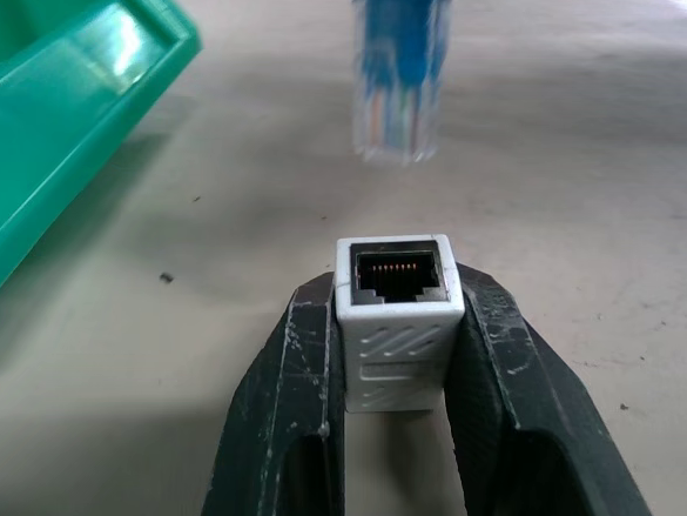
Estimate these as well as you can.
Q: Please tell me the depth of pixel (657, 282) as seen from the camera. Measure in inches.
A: Roughly 4.5 inches from the viewpoint.
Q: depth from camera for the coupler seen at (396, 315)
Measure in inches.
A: The camera is 2.9 inches from the coupler seen at (396, 315).
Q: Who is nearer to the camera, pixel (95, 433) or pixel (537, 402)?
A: Should be pixel (537, 402).
